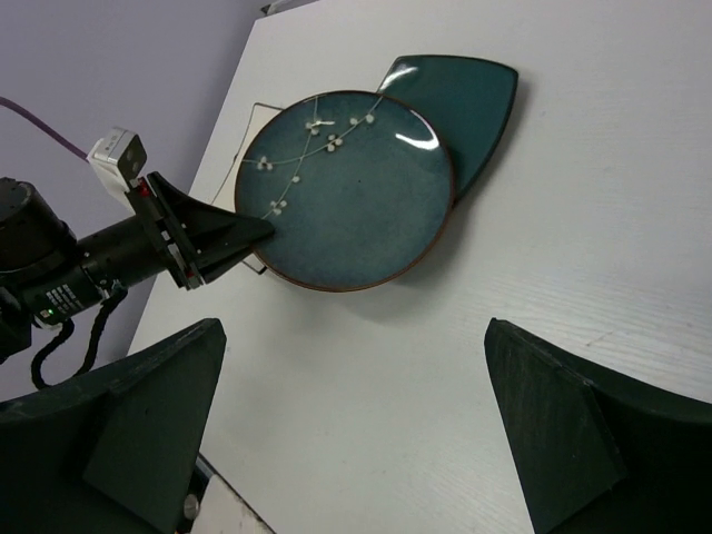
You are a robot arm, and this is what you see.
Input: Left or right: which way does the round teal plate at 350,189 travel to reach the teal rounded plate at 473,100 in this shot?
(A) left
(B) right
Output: (B) right
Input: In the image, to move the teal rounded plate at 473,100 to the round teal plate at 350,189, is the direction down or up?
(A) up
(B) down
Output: (B) down
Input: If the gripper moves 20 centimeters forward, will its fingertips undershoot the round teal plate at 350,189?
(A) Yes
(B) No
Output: (A) Yes
